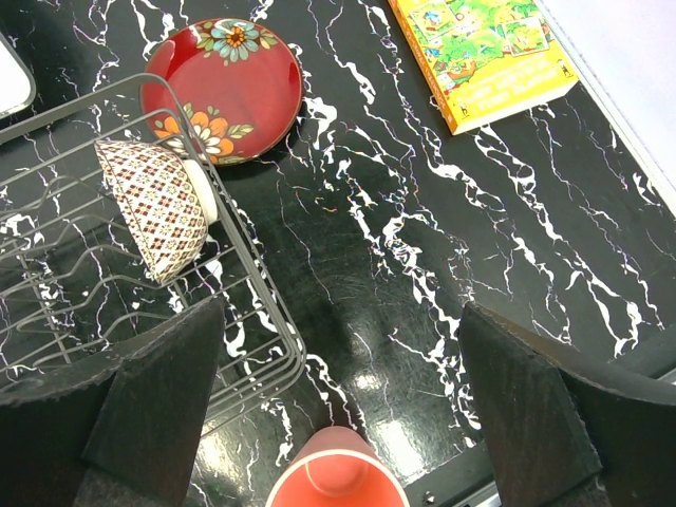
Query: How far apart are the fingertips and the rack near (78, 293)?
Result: About 33.7 cm.
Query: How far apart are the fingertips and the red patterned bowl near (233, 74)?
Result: About 35.4 cm.
